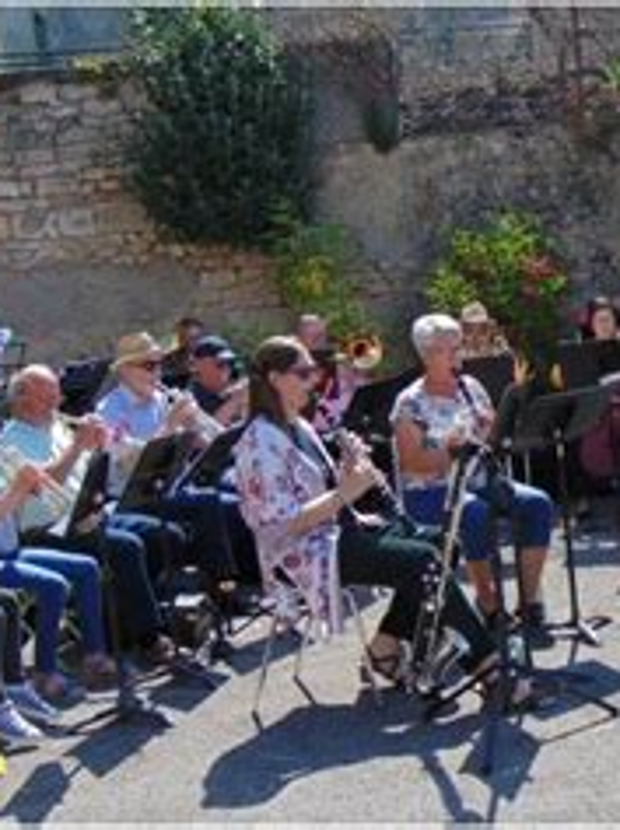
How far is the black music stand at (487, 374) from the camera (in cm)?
880.5
